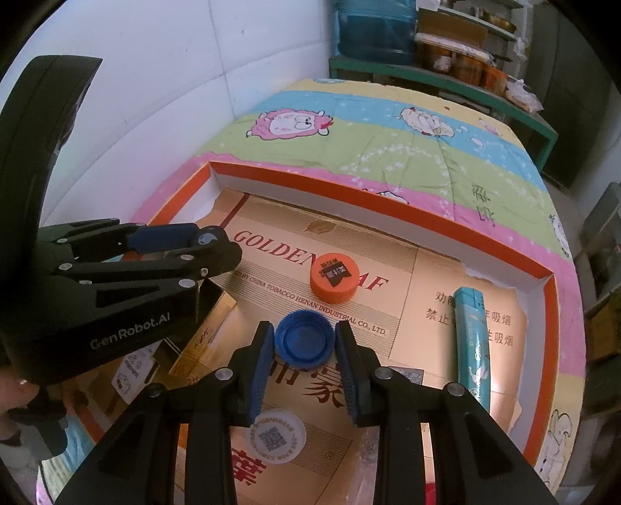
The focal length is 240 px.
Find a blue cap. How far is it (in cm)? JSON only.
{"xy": [304, 342], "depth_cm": 12.0}
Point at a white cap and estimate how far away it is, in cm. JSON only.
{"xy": [278, 437], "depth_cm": 9.4}
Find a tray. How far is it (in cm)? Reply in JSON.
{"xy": [408, 223], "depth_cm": 15.1}
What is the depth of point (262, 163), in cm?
23.1
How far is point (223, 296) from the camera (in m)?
0.134
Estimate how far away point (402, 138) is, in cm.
24.9
